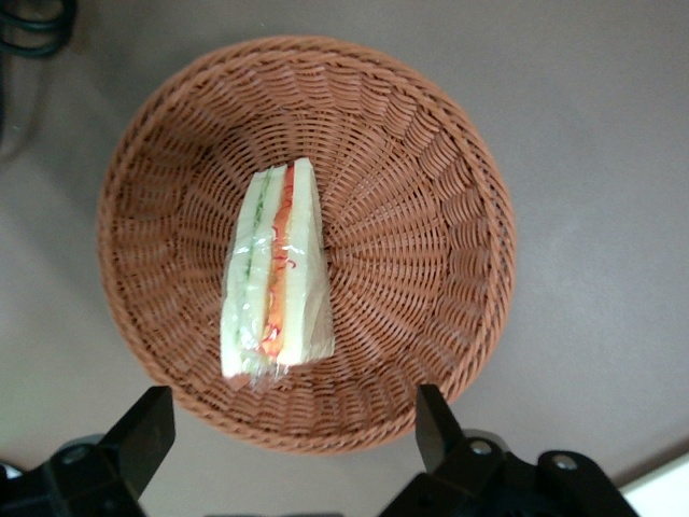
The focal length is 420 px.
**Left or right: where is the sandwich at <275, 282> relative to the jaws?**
left

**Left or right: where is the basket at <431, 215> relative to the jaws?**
right

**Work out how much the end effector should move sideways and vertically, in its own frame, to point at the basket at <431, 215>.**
75 mm to the right and 62 mm up

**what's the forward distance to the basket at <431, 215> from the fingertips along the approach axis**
161 mm

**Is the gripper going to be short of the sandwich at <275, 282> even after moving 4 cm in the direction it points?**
yes

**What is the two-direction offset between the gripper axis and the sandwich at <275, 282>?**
30 mm to the left and 28 mm up

